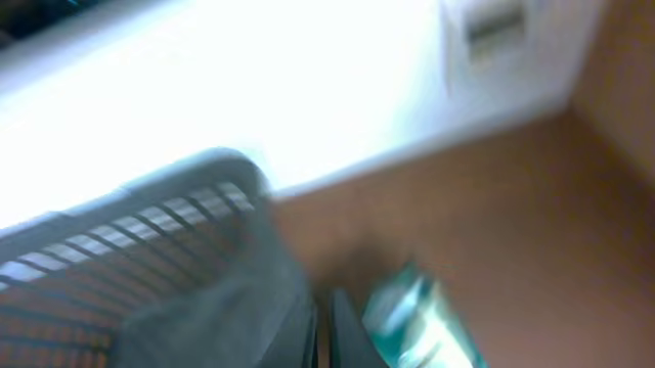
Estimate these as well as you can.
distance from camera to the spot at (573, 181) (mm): 523
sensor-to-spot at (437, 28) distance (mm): 453
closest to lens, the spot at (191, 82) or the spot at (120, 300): spot at (191, 82)
